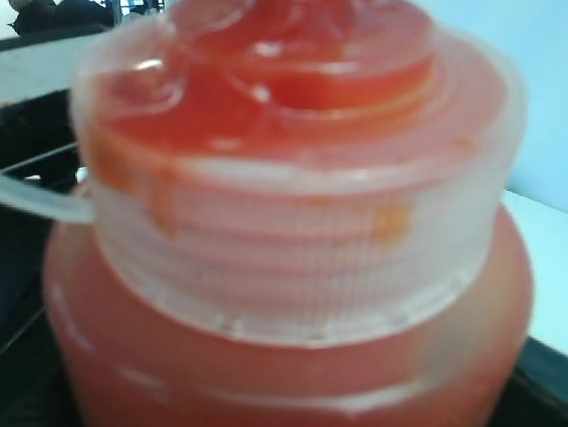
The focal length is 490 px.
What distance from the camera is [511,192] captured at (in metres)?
0.618

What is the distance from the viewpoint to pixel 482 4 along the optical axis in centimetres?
57.7

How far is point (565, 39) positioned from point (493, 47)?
9.5 centimetres

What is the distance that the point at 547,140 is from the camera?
555mm

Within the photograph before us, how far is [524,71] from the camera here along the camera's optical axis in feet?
1.820

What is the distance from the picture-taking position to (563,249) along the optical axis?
48.4cm

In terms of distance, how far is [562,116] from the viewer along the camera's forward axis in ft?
1.735

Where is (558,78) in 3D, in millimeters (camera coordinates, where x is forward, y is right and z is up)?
(519, 283, 139)

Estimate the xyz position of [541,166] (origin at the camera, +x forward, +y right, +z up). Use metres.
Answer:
(0.574, 0.292, 0.054)

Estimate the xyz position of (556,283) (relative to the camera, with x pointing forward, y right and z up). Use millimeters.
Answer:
(431, 230, -59)

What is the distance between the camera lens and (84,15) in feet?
9.158

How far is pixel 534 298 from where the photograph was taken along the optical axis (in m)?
0.411

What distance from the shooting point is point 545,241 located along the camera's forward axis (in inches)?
19.71
